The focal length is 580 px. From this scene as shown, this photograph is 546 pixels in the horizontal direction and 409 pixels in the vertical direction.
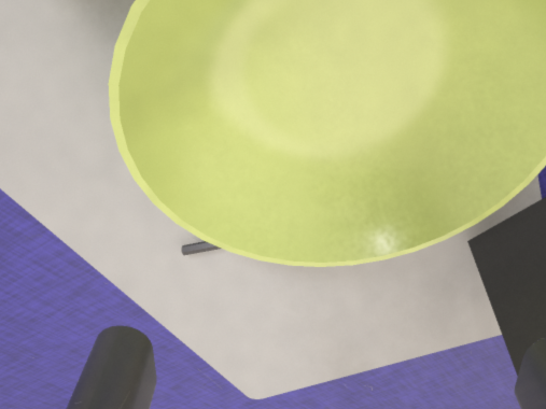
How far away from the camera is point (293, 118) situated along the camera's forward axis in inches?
9.00

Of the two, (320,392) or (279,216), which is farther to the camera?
(320,392)

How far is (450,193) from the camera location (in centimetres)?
23.7

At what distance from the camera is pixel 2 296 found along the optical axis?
31.2 cm

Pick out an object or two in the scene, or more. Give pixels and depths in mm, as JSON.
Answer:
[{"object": "bowl", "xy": [348, 88], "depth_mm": 219}]

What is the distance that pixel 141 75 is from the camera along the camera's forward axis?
185mm

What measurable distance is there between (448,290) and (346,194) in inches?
4.72

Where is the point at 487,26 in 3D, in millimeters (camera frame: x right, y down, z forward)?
(73, -61, 196)

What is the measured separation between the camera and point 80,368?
1.225 ft

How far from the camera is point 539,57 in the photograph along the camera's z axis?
0.632ft

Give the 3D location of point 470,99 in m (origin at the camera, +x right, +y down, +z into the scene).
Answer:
(0.075, -0.040, 0.220)

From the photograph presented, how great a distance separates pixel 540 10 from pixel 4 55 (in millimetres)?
179

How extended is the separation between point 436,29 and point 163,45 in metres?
0.10

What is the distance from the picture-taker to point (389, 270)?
314 mm

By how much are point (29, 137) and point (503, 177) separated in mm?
187

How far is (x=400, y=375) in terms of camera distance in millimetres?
408
